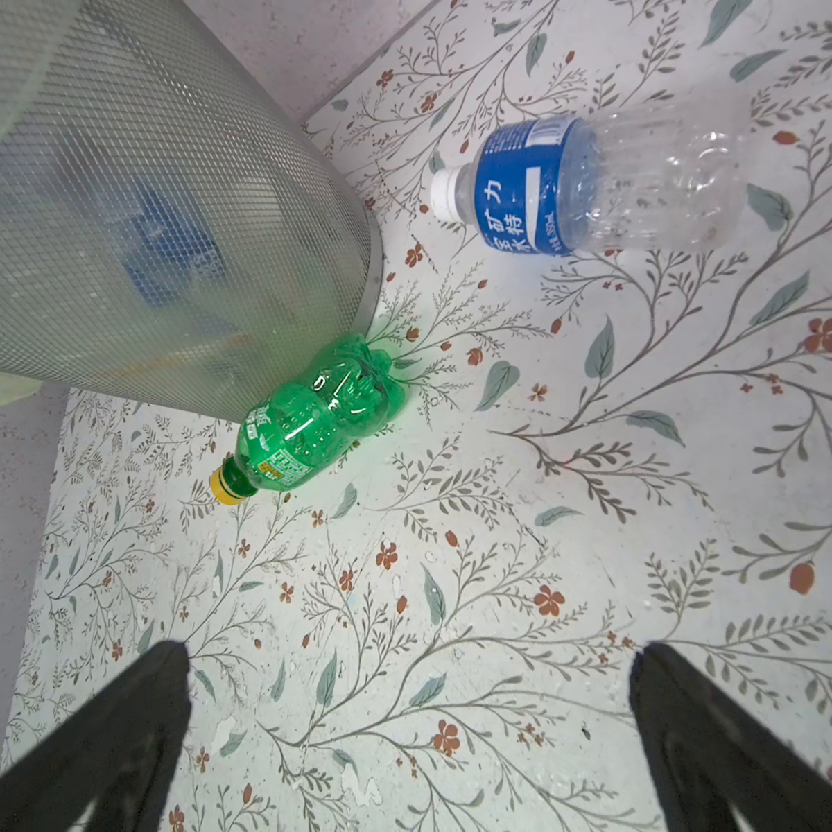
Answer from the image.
With x increasing to the right across the image, is the x-coordinate of the blue-labelled bottle at <541, 197> greater than that of the yellow cap at <222, 492>? Answer in JSON. Answer: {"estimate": "yes"}
To line up the gripper with the blue-labelled bottle at <541, 197>, which way, left or right, should the blue-labelled bottle at <541, 197> be moved in the camera's view? Answer in JSON. Answer: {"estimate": "left"}
If the image is split into two equal columns numbered 0 and 1 from the right, which holds the yellow cap at <222, 492>, column 0 or column 1? Answer in JSON. Answer: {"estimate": "column 1"}
If the photo were a map with north at the top, would the yellow cap at <222, 492> be south of the blue-labelled bottle at <541, 197>? Answer in JSON. Answer: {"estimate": "yes"}
